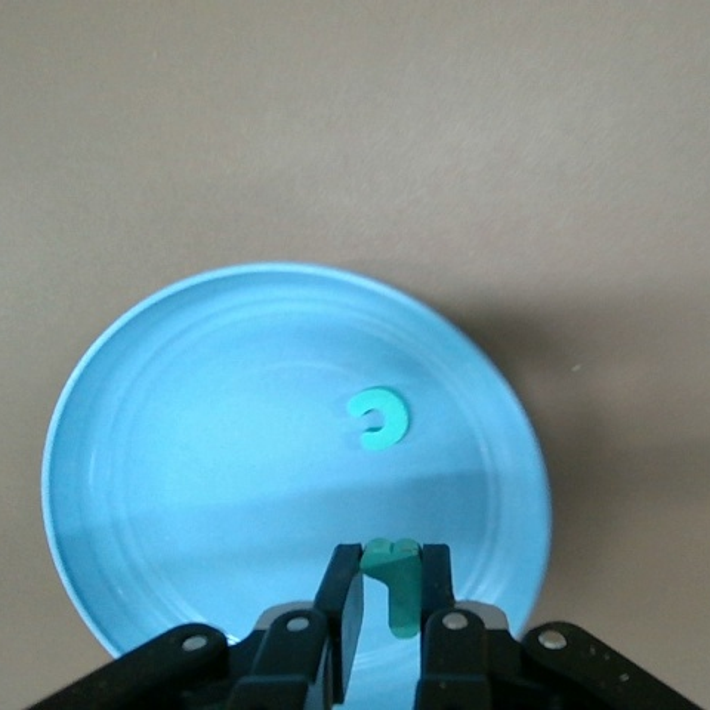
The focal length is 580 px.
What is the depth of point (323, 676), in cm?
11.0
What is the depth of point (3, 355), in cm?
23.8
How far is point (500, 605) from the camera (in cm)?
22.5
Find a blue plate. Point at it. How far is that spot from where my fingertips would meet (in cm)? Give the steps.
Where the fingertips would meet: at (390, 578), depth ≈ 16.4 cm
Blue plate: at (212, 459), depth ≈ 23.6 cm
Forward = object depth - fingertip depth = 23.6 - 16.4 = 7.2 cm
Right of the fingertips ≈ -7.8 cm
Down from the fingertips ≈ -2.2 cm
Total distance = √(forward² + right² + down²) = √(7.2² + (-7.8)² + (-2.2)²) = 10.8 cm
